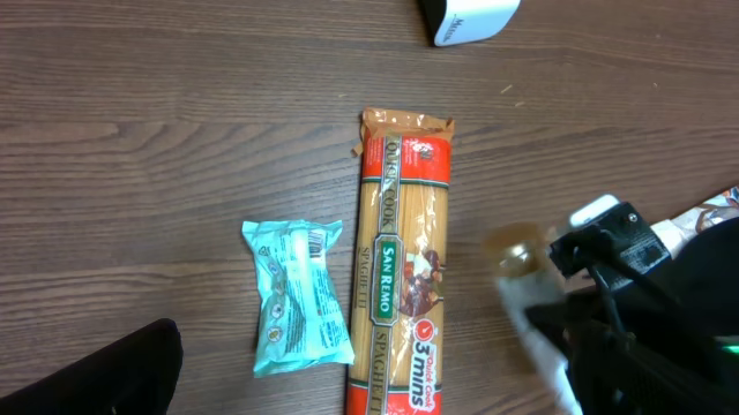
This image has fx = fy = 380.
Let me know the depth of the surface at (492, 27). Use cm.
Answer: 40.2 cm
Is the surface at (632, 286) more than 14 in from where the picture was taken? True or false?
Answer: False
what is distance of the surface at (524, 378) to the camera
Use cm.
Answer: 38.6 cm
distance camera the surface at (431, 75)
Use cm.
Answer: 40.5 cm
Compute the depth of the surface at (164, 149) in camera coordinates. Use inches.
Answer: 12.9 in
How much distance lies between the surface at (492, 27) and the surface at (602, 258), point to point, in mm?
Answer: 291 mm
